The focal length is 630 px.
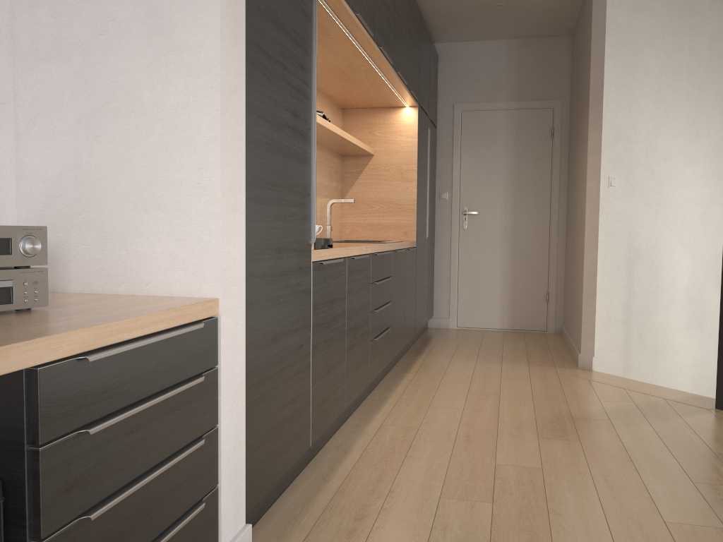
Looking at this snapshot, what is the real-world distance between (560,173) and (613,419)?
3.11m

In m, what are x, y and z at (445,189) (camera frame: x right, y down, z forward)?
(0.80, -0.78, 5.96)

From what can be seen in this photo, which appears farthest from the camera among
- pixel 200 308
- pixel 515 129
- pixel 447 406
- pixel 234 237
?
pixel 515 129

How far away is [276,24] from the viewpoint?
1.89 m

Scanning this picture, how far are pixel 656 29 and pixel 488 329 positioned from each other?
9.44ft

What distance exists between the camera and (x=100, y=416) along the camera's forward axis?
3.69 feet

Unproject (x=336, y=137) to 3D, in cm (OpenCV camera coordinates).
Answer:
(-16, -85, 398)

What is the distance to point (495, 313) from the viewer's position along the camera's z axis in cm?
592

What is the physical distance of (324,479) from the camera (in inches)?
91.5

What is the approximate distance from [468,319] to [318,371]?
148 inches

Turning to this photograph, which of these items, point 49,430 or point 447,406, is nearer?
point 49,430

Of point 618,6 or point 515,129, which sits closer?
point 618,6

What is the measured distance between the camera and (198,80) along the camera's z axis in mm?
1550

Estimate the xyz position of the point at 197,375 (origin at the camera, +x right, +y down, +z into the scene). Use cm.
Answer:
(-39, 25, 148)

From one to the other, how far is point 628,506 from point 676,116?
3374 mm

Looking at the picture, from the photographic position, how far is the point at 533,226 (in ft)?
19.0

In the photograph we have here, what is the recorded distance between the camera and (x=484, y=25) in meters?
5.36

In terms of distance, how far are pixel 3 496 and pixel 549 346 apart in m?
4.62

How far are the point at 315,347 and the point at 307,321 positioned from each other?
0.15m

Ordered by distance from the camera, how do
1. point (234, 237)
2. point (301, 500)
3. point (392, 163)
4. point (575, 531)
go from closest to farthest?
point (234, 237)
point (575, 531)
point (301, 500)
point (392, 163)

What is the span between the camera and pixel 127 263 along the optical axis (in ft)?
5.33

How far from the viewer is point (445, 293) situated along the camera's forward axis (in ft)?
19.7

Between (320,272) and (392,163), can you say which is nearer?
(320,272)
